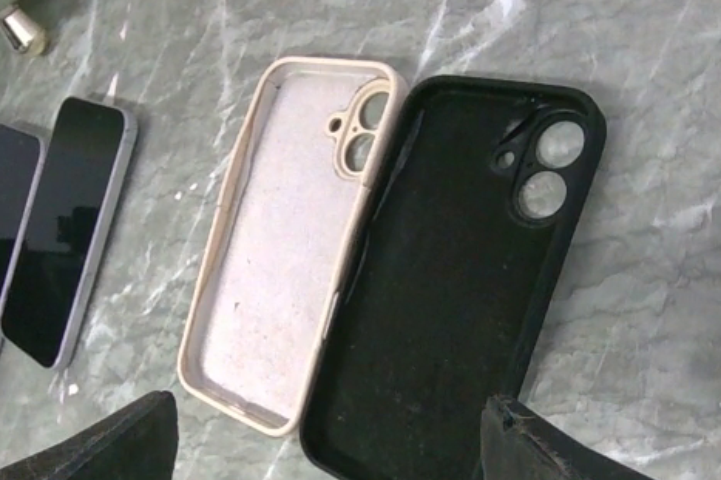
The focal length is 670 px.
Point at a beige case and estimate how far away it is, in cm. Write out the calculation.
Position in the image: (283, 235)
Opposite edges: (224, 412), (339, 60)
Size in pixels = √((339 − 224)² + (412 − 60)²) = 370 px
Actual size ≈ 15.5 cm
Distance = focal length × actual size ÷ size in pixels = 670 × 15.5 ÷ 370 = 28.1 cm
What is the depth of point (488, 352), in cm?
22.5
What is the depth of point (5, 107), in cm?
43.8
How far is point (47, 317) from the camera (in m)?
0.368
